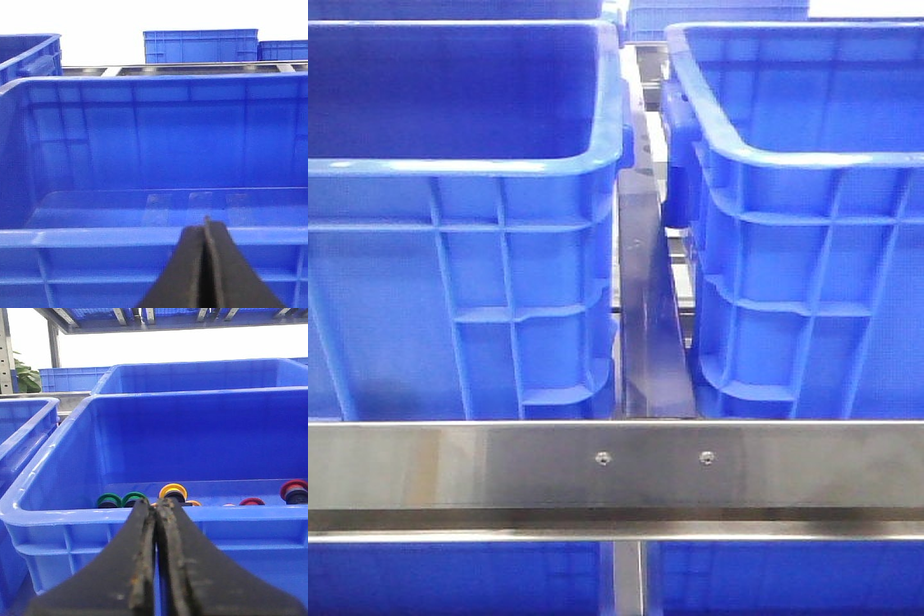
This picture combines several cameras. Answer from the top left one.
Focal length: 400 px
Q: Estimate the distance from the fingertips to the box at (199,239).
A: 1.8 centimeters
